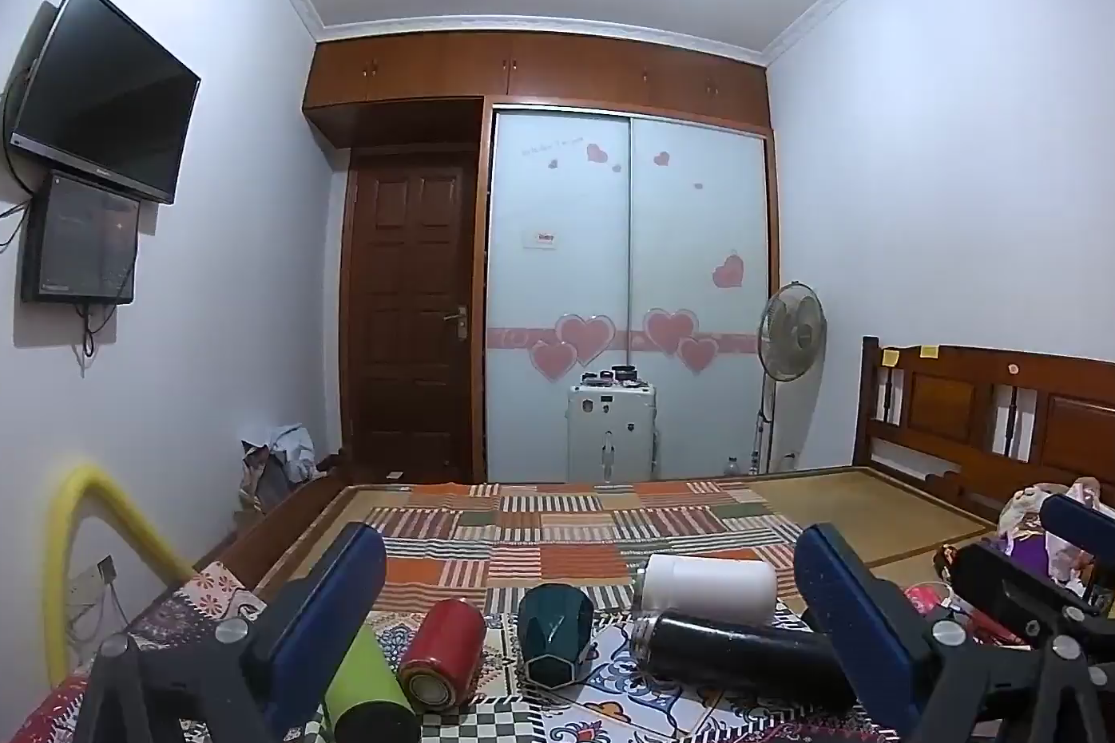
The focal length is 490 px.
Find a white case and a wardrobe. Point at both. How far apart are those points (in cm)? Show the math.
White case: at (610, 432), depth ≈ 204.7 cm
Wardrobe: at (630, 288), depth ≈ 239.4 cm
Difference in the image plane ≈ 68.6 cm
Depth difference = 239.4 − 204.7 = 34.7 cm
Total distance = √(difference in the image plane² + depth difference²) = √(68.6² + 34.7²) = 76.9 cm
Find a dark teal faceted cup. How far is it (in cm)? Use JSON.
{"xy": [554, 633], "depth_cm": 38.3}
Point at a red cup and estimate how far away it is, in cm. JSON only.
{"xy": [440, 657], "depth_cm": 33.8}
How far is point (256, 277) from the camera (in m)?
1.800
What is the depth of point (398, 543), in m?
1.066
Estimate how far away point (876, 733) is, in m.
0.269
